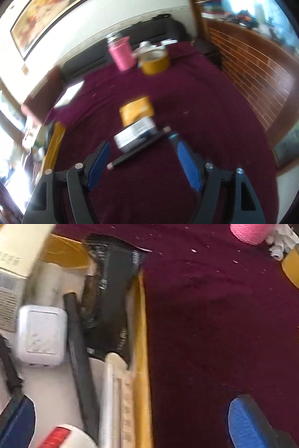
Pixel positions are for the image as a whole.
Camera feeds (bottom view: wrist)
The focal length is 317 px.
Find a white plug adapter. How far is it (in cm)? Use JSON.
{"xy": [40, 334], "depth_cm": 24.1}
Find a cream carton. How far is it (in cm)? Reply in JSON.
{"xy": [11, 263], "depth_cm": 22.8}
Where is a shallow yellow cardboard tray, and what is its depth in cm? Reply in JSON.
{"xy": [146, 433], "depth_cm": 20.5}
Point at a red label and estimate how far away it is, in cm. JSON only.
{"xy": [51, 443], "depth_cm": 18.6}
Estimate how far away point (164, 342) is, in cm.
33.1
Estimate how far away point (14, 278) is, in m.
0.225
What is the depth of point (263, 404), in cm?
31.3
